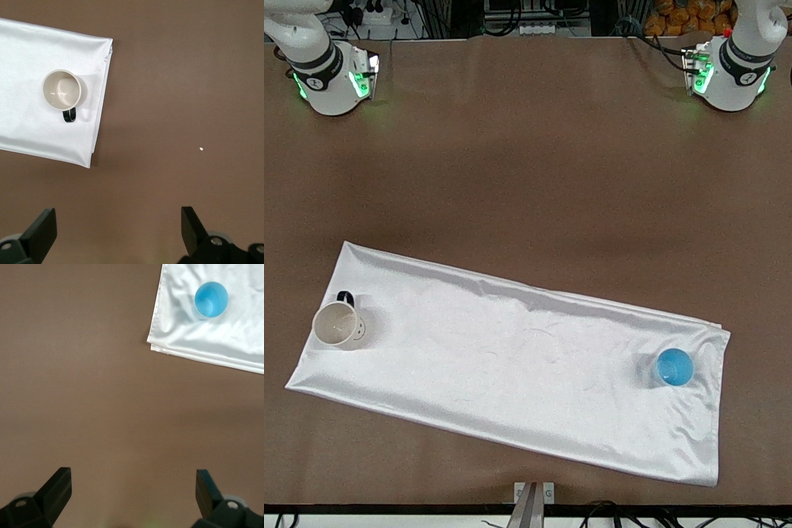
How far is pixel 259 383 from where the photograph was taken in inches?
22.08

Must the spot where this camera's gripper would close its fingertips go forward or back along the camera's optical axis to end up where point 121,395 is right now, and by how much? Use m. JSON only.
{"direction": "forward", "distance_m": 0.435}

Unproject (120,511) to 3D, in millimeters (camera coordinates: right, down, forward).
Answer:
(-37, 362, 666)

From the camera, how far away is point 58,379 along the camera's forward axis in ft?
1.990

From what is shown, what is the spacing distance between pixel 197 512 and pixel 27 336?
2.352 feet

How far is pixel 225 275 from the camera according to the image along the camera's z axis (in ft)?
1.711

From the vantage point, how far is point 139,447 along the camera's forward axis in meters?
0.622

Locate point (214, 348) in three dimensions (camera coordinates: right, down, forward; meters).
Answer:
(0.217, -0.124, 0.548)

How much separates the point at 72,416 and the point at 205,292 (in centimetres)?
48.2

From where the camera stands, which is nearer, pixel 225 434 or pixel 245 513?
pixel 245 513

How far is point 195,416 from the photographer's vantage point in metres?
0.592

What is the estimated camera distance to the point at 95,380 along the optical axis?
1.963 feet

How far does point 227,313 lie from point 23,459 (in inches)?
28.14

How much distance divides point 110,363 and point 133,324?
12.1 cm

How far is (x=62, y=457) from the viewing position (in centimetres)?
64.8

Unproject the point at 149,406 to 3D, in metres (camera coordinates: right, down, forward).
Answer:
(0.051, 0.030, 0.598)

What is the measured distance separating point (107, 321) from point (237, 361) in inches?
14.11

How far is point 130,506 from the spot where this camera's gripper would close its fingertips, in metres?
0.570

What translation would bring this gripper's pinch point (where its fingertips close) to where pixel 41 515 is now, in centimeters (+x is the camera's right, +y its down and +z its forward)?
(-4.2, -1.1, -6.8)

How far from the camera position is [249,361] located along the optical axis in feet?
1.780

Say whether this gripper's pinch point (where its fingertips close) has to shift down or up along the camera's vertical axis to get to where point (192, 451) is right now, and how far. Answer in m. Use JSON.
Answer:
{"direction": "down", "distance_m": 0.098}

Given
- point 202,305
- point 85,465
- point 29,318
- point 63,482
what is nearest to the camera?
point 63,482

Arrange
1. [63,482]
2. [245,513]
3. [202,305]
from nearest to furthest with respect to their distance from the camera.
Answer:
[245,513] < [63,482] < [202,305]

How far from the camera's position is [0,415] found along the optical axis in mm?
640

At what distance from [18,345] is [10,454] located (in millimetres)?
322

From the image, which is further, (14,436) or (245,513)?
(14,436)
